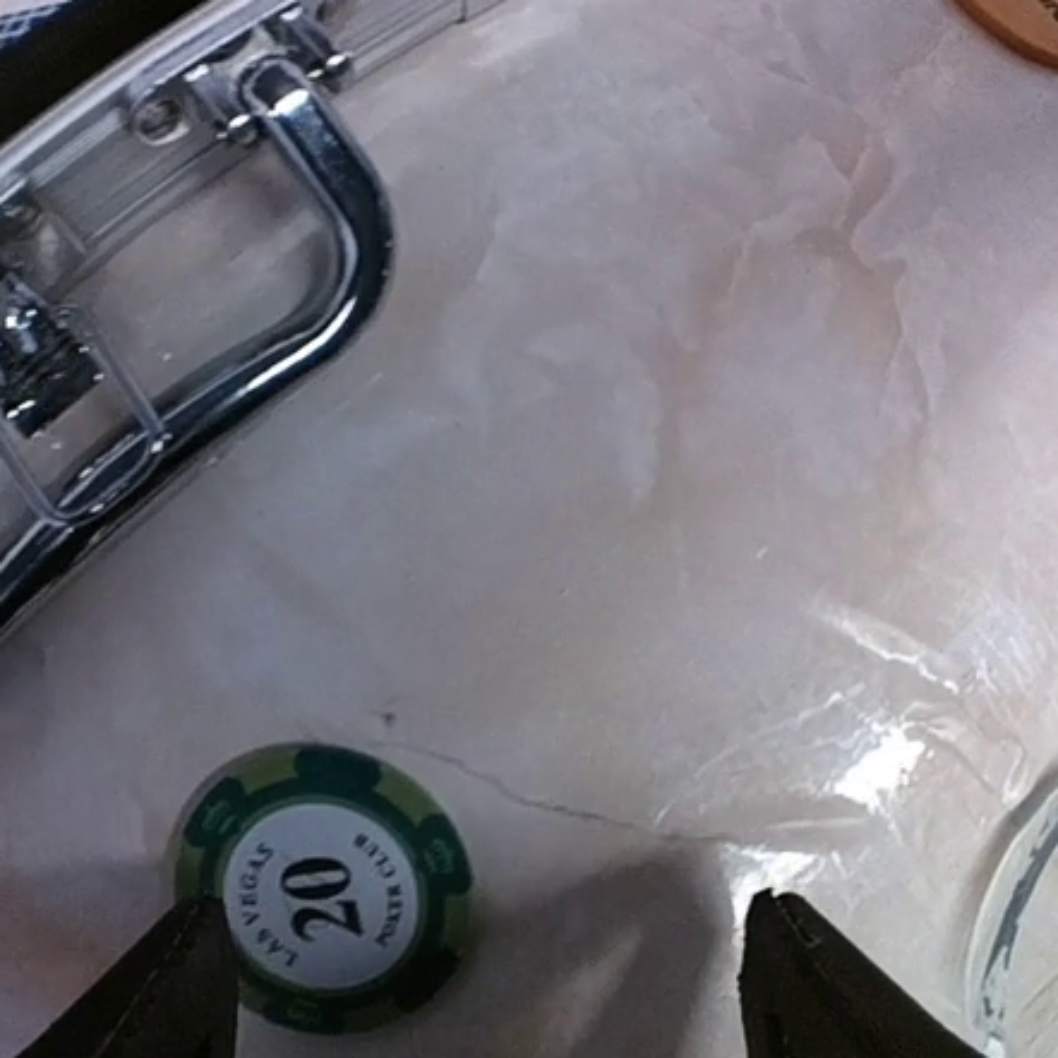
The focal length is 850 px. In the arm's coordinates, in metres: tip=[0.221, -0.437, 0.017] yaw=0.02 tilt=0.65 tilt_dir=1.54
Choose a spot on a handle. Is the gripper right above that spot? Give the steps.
Handle: at (219, 394)
Where the gripper would land: (482, 924)
Error right in the picture ≈ -0.033 m
Error up in the picture ≈ 0.069 m
Picture right, in the arm's axes = (cos(yaw), sin(yaw)) = (cos(0.02), sin(0.02)) = (1.000, 0.020)
Picture up, in the arm's axes = (-sin(yaw), cos(yaw)) = (-0.020, 1.000)
Move = error right × picture right + error up × picture up = -0.033 × (1.000, 0.020) + 0.069 × (-0.020, 1.000) = (-0.034, 0.068) m
New position = tip + move = (0.221, -0.437) + (-0.034, 0.068) = (0.187, -0.369) m
Length of the move = √((-0.034)² + 0.068²) = 0.076 m
Lined up (within 0.02 m)? 0.076 ≥ 0.02, so no
